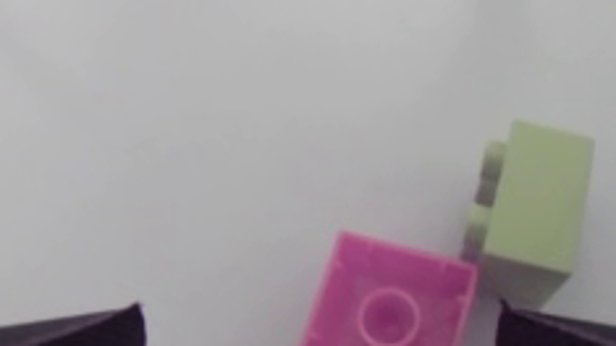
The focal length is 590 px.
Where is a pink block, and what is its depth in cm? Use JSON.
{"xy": [391, 302], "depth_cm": 12.1}
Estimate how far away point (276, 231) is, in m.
0.154
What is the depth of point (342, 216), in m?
0.153
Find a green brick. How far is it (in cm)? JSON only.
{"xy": [533, 184], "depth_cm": 11.7}
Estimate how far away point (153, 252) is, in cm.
15.7
